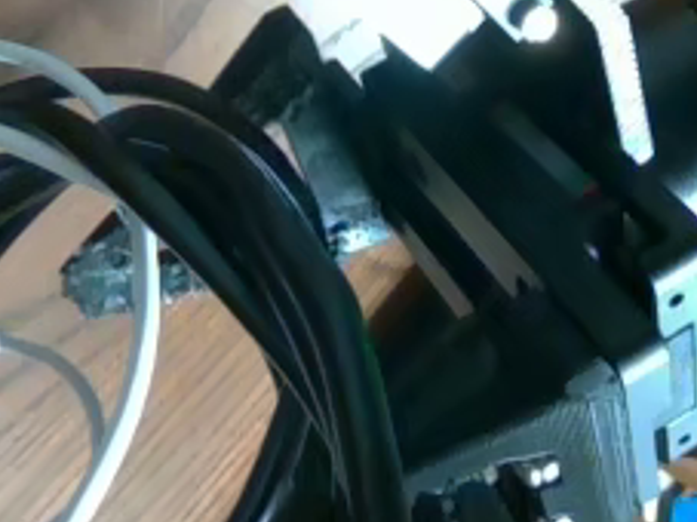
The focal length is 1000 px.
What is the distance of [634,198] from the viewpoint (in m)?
0.159

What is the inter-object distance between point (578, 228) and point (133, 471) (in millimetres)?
214

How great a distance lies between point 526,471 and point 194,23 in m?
0.210

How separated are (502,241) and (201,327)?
0.655 feet

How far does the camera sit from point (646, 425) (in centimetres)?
14.7

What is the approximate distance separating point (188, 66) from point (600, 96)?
179 millimetres

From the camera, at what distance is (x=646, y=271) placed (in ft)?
0.492

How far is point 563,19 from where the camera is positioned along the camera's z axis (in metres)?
0.161

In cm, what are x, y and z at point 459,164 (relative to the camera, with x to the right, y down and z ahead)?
(2.0, -1.7, 17.4)

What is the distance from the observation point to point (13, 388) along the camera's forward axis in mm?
283

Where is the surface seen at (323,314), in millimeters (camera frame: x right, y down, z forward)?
(-2, 5, 95)

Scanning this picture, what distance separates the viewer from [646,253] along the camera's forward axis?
15.2cm

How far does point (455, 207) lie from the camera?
0.575 feet

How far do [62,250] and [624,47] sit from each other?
18.0 centimetres

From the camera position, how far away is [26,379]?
0.936ft

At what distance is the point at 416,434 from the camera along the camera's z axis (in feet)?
0.500

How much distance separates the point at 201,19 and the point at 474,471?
20.8cm

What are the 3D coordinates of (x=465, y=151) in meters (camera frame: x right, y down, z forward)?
(0.021, -0.019, 0.176)
